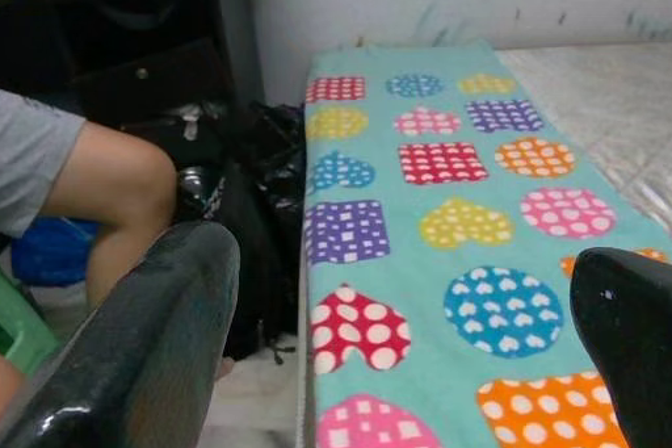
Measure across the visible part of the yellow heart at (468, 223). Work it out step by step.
Real size ≈ 12.4 cm
Endpoints: (420, 223), (511, 223)
Size in the image = 511 − 420 = 91 px
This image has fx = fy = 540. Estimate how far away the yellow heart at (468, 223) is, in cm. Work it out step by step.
Depth = focal length × real size / size in the image = 540 × 12.4 / 91 = 73.6 cm
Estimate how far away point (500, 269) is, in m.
0.65
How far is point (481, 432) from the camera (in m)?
0.47
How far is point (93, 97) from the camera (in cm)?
102.4
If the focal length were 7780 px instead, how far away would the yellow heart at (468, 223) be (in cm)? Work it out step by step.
Depth = focal length × real size / size in the image = 7780 × 12.4 / 91 = 1060.1 cm
